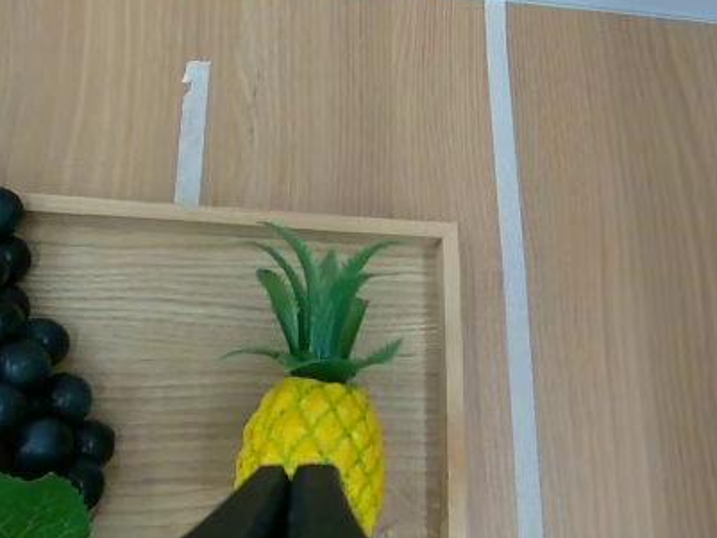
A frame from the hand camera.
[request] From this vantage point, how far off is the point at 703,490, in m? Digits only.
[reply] 0.327
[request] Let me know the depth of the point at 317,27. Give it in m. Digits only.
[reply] 0.387
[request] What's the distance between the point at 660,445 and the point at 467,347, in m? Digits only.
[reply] 0.107
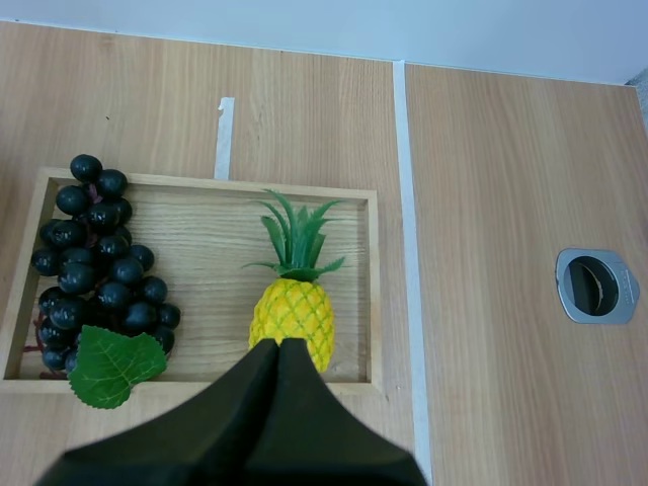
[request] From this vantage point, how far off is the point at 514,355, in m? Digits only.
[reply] 0.330
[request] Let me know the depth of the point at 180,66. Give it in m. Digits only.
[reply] 0.359
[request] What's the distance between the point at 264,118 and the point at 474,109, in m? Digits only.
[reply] 0.208
